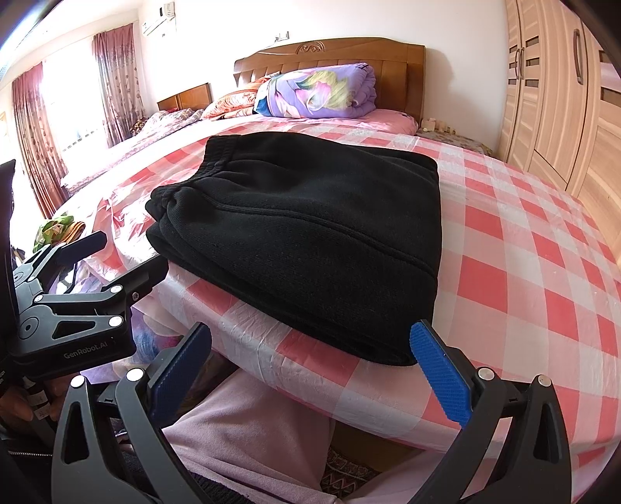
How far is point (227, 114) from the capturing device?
1.545 meters

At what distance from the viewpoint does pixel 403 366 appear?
13.8 cm

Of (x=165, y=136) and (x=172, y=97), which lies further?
(x=172, y=97)

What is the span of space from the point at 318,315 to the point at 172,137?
179.3cm

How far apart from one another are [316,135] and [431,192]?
40.1cm

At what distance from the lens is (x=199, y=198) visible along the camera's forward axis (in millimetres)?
207

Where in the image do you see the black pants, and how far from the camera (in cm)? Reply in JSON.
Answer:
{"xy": [311, 233], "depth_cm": 15.5}

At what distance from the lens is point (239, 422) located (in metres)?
0.208

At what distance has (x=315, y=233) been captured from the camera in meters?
0.154

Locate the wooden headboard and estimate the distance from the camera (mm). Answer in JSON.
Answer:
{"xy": [330, 54], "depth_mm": 1351}

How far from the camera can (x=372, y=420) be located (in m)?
0.133

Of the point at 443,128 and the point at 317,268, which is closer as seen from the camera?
the point at 317,268

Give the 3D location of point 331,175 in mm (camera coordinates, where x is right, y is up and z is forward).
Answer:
(20, 87, 241)

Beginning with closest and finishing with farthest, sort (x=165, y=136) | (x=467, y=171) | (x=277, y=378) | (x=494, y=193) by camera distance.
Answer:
(x=277, y=378), (x=494, y=193), (x=467, y=171), (x=165, y=136)

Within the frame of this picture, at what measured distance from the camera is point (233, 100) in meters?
1.448

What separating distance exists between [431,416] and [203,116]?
214.8cm

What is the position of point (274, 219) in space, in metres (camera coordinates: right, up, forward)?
(-0.027, 0.027, 0.168)

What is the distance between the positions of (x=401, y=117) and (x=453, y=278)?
1.443 meters

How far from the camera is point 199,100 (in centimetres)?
232.6
